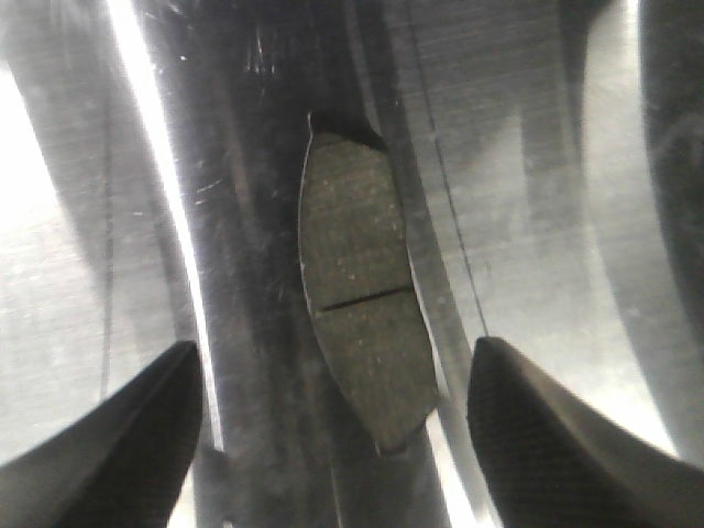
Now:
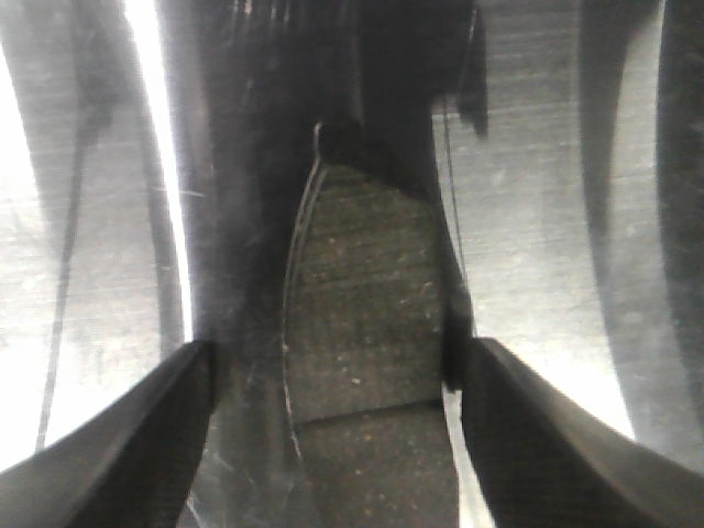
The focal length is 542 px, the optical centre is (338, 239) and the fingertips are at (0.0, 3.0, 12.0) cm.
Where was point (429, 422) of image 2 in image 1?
[405, 303]
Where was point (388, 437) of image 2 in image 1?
[378, 315]
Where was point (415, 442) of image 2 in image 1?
[397, 318]
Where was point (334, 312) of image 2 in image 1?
[332, 231]
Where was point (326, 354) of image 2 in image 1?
[330, 260]
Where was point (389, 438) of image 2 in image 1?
[379, 316]
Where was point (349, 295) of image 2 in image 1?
[340, 218]
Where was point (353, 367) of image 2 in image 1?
[349, 268]
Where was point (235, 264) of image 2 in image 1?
[263, 212]
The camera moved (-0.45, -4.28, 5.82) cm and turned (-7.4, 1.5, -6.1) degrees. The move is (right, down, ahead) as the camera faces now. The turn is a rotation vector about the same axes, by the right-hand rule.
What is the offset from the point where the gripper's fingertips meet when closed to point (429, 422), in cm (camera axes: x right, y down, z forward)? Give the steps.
In image 1: (405, 303)
Lens distortion: small
With the camera's turn undone = (405, 303) rotated by (7.4, -1.5, 6.1) degrees = (387, 239)
Shift in y = 239 - 422 = -183 px
Pixels from centre = 239 - 239 = 0 px
Depth = (focal length * move down - pixels from centre * move ahead) / shift = (542 * (-4.28) - 0 * 5.82) / (-183) = (-2319.76 - 0) / (-183) = -2319.76 / (-183) = 12.7 cm
Right of the camera = (x - centre x) * depth / focal length = (429 - 338) * 12.7 / 542 = 2.1 cm
Down from the camera = (y - centre y) * depth / focal length = (422 - 239) * 12.7 / 542 = 4.3 cm
Offset = (right, down, depth) - fingertips = (2.1, 4.3, 12.7) - (0.0, 3.0, 12.0) = (2.1, 1.3, 0.7) cm
Would the fingertips close on that exact spot? maybe
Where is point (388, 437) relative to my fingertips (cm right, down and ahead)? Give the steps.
In image 1: (378, 315)
Lens distortion: small
With the camera's turn undone = (378, 315) rotated by (7.4, -1.5, 6.1) degrees = (359, 248)
Shift in y = 248 - 437 = -189 px
Pixels from centre = 248 - 239 = 9 px
Depth = (focal length * move down - pixels from centre * move ahead) / shift = (542 * (-4.28) - 9 * 5.82) / (-189) = (-2319.76 - 52.38) / (-189) = -2372.14 / (-189) = 12.6 cm
Right of the camera = (x - centre x) * depth / focal length = (388 - 338) * 12.6 / 542 = 1.2 cm
Down from the camera = (y - centre y) * depth / focal length = (437 - 239) * 12.6 / 542 = 4.6 cm
Offset = (right, down, depth) - fingertips = (1.2, 4.6, 12.6) - (0.0, 3.0, 12.0) = (1.2, 1.6, 0.6) cm
Would the fingertips close on that exact spot? maybe
